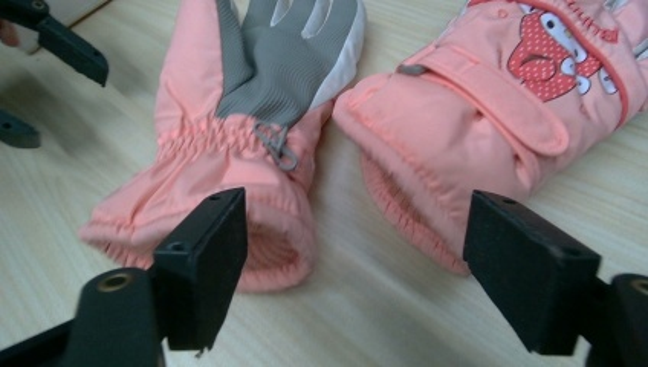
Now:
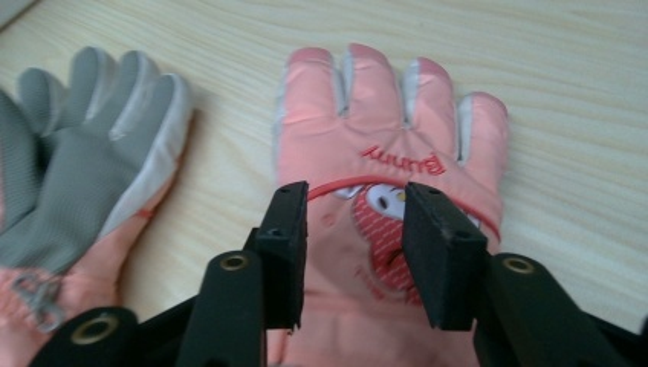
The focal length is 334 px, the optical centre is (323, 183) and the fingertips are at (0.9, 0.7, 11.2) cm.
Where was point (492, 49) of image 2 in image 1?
out of view
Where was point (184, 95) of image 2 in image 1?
[363, 10]
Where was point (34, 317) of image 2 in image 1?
[275, 156]
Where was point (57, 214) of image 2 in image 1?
[281, 78]
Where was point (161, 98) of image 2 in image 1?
[345, 8]
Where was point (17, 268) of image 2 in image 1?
[253, 117]
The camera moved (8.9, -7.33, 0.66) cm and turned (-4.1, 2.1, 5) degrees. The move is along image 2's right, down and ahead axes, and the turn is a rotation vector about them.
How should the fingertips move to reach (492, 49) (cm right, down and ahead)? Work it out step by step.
In image 1: out of view, so can't triangulate
Depth by eye: about 19.6 cm
Right of the camera: about 10.1 cm
Down from the camera: about -7.9 cm
From the fingertips = (right, down, depth) - fingertips = (10.1, -7.9, 19.6) - (0.9, 0.7, 11.2) = (9.2, -8.6, 8.4) cm
Between the fingers? no
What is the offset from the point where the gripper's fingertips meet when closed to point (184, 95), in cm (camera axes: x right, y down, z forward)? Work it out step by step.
In image 1: (363, 10)
Lens distortion: small
Without the rotation = (363, 10) rotated by (4.1, -2.1, -5) degrees = (335, -23)
Parallax in x = 335 - 184 = 151 px
Pixels from centre = 335 - 323 = 12 px
Depth = (focal length * move right - pixels from centre * move ahead) / parallax = (334 * 8.9 - 12 * 0.66) / 151 = (2972.6 - 7.92) / 151 = 2964.68 / 151 = 19.6 cm
Right of the camera = (x - centre x) * depth / focal length = (184 - 323) * 19.6 / 334 = -8.2 cm
Down from the camera = (y - centre y) * depth / focal length = (95 - 183) * 19.6 / 334 = -5.2 cm
From the fingertips = (right, down, depth) - fingertips = (-8.2, -5.2, 19.6) - (0.9, 0.7, 11.2) = (-9.1, -5.9, 8.4) cm
Between the fingers? no
